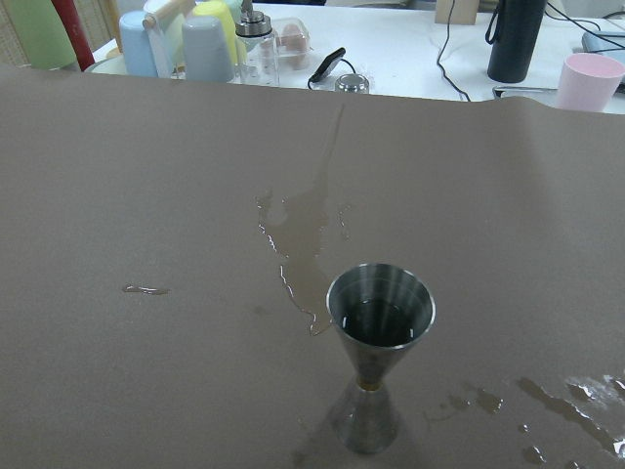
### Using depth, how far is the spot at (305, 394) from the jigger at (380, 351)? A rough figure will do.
127 millimeters

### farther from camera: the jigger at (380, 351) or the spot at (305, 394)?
the spot at (305, 394)

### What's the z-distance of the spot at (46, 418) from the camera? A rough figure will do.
286 millimeters

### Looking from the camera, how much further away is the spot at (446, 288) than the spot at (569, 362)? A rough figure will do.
50 millimeters

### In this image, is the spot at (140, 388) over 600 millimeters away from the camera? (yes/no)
no

